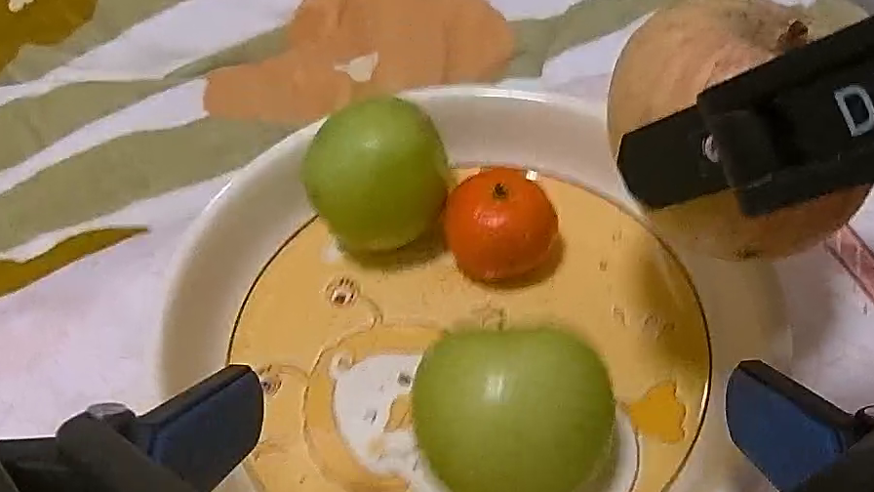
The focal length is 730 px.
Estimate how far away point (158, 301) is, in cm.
22.0
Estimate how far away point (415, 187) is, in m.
0.243
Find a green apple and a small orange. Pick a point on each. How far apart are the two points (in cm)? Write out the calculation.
Green apple: at (514, 411), depth ≈ 17.0 cm
Small orange: at (497, 221), depth ≈ 24.0 cm
Offset across the image ≈ 4.4 cm
Depth offset = 24.0 − 17.0 = 7.0 cm
Straight-line distance = √(offset across the image² + depth offset²) = √(4.4² + 7.0²) = 8.3 cm
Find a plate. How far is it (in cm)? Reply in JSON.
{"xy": [336, 485], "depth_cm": 20.7}
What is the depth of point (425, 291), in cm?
25.4
